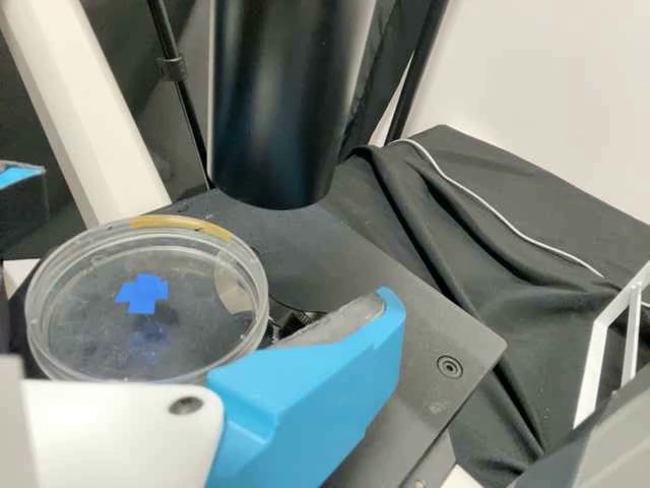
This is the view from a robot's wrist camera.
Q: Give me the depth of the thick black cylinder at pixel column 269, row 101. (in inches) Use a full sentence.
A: Along the camera's viewing axis, the thick black cylinder at pixel column 269, row 101 is 5.1 inches out.
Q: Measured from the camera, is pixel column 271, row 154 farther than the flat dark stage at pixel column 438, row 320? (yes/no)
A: no
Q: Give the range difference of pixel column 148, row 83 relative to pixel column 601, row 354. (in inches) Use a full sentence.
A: Pixel column 148, row 83 is farther from the camera than pixel column 601, row 354 by 13.6 inches.
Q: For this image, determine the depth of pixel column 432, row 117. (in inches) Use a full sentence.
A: The distance between the lens and pixel column 432, row 117 is 38.0 inches.
